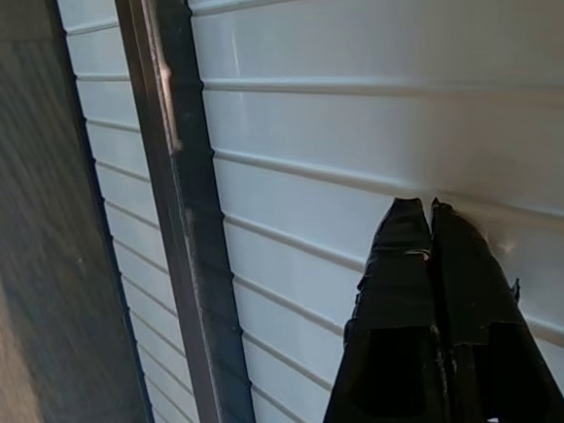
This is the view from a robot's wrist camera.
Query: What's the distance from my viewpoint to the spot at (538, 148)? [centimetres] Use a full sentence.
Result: Seen from the camera, the spot at (538, 148) lies at a depth of 11.0 cm.
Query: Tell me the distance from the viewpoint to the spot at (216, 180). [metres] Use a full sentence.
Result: The z-distance from the camera to the spot at (216, 180) is 0.234 m.
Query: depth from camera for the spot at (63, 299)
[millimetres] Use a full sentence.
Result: The estimated depth of the spot at (63, 299) from the camera is 468 mm.
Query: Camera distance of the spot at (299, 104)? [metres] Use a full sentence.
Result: The camera is separated from the spot at (299, 104) by 0.174 m.
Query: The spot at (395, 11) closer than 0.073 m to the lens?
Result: No
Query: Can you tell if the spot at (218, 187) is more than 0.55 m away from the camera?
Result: No
